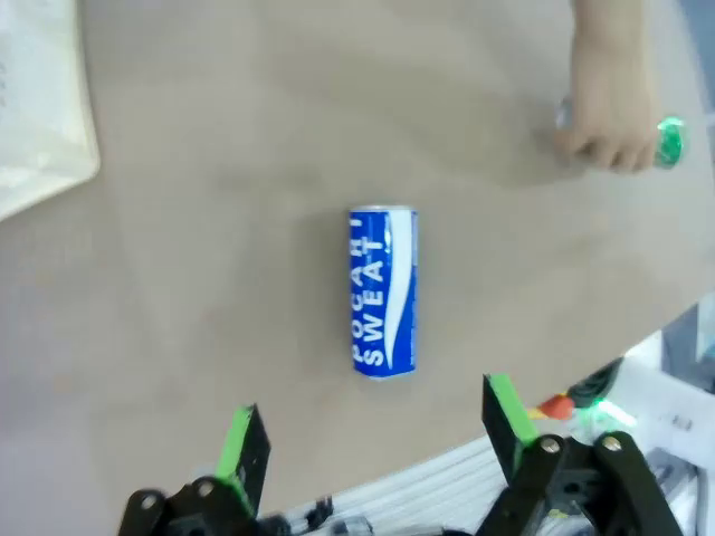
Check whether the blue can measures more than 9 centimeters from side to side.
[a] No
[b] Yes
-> a
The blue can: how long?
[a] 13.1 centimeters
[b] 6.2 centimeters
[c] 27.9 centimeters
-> a
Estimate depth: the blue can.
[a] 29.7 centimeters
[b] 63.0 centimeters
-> a
